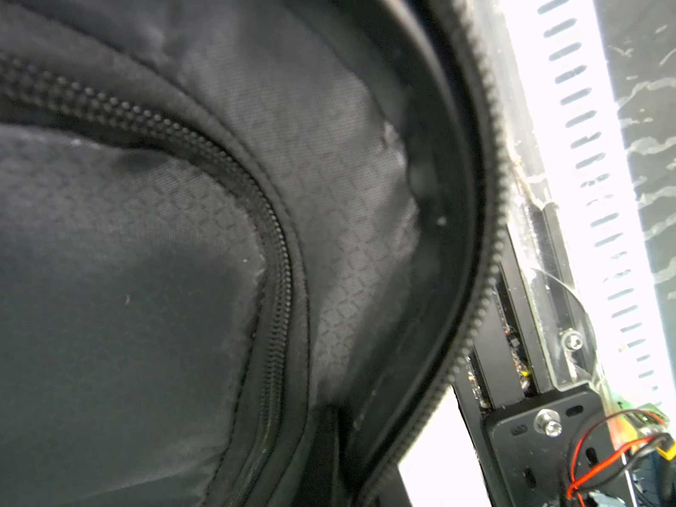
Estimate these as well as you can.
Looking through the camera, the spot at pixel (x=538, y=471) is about 172 mm away.
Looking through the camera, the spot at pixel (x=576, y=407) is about 166 mm away.
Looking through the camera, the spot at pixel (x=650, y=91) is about 137 mm away.
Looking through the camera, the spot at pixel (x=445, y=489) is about 193 mm away.
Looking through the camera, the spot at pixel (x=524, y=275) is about 159 mm away.
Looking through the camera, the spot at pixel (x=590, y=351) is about 163 mm away.
